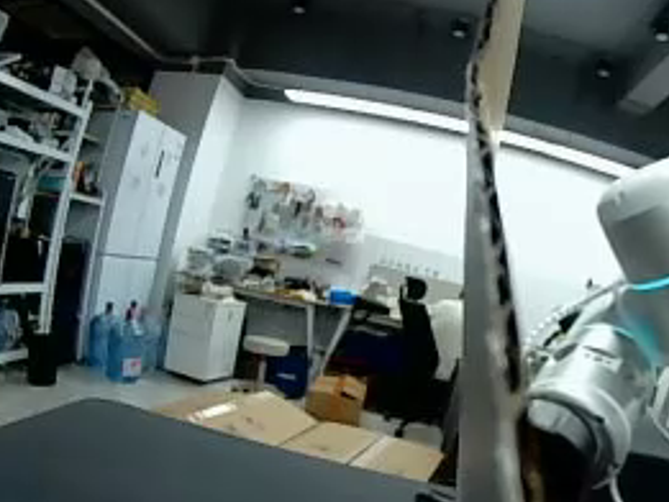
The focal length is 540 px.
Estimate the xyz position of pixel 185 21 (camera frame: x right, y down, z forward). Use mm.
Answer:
(-1456, -2139, 4589)

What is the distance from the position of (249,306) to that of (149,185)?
4.496 ft

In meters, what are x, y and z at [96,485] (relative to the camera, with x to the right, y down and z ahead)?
(-0.258, 0.217, 0.482)

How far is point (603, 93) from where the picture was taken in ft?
14.136

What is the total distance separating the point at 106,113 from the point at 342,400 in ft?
9.375

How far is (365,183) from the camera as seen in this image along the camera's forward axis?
5183mm

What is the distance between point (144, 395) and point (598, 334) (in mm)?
3417

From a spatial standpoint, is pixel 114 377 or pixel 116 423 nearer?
pixel 116 423

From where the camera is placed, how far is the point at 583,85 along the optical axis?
4352 millimetres

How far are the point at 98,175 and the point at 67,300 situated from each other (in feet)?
3.098

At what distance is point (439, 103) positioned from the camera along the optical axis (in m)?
4.688

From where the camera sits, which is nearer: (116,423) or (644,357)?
(644,357)

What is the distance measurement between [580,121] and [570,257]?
128.2 centimetres

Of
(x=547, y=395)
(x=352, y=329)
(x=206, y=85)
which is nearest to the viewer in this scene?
(x=547, y=395)

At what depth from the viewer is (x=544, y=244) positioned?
4.745 m

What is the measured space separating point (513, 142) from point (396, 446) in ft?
12.973

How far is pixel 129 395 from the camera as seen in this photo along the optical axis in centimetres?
330.5

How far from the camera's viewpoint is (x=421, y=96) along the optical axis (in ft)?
15.240

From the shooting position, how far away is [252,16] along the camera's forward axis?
5057 millimetres

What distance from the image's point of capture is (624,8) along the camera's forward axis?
3249 mm

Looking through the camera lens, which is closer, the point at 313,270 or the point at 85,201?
the point at 85,201

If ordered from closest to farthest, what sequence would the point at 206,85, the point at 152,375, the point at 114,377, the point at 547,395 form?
the point at 547,395 → the point at 114,377 → the point at 152,375 → the point at 206,85

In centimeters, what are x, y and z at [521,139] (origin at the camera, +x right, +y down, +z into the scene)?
(167.7, -109.4, 480.4)
